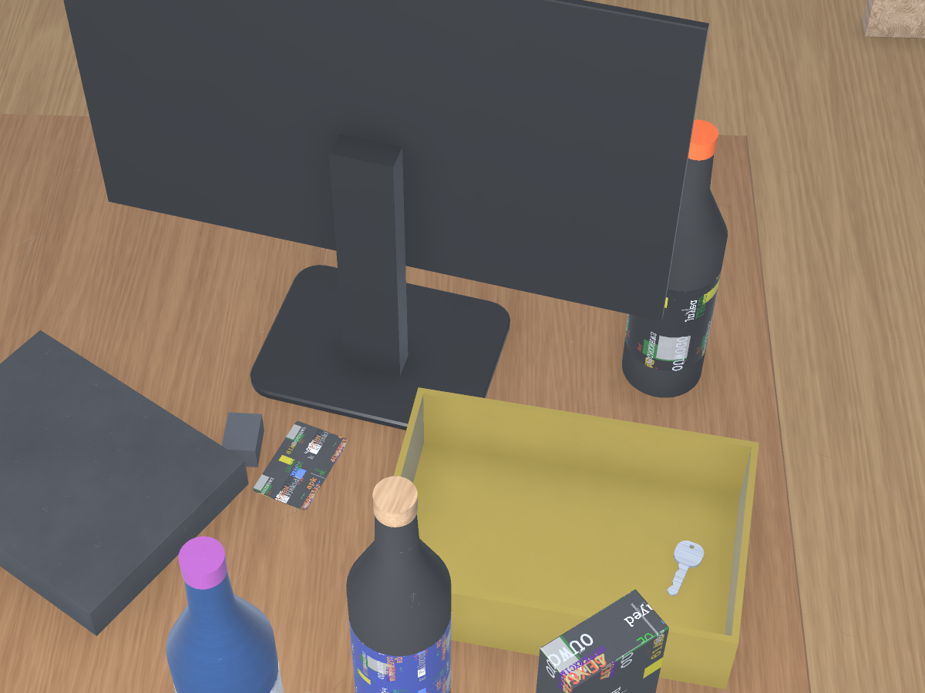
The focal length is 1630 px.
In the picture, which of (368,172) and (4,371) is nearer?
(368,172)

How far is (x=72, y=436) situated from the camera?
4.736 ft

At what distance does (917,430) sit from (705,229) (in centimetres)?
125.0

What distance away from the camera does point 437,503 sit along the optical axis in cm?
144.2

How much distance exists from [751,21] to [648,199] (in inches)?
76.18

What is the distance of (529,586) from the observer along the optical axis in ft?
4.556

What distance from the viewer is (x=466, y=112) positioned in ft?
4.227

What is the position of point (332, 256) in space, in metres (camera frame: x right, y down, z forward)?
(-0.131, -0.091, 1.638)

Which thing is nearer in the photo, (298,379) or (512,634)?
(512,634)

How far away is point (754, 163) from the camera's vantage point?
287.3 centimetres

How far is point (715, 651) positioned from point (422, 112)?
0.489m

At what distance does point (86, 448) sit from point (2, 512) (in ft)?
0.302

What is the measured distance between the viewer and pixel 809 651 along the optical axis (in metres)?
2.250

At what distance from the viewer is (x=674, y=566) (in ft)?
4.602

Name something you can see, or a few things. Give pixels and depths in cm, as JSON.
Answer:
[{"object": "bottle", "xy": [399, 602], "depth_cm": 114.1}, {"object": "block", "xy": [244, 436], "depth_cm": 146.0}]

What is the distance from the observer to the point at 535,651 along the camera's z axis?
1344mm

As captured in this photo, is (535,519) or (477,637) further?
(535,519)

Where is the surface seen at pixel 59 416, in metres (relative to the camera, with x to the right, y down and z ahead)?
(-0.361, 0.063, 1.457)
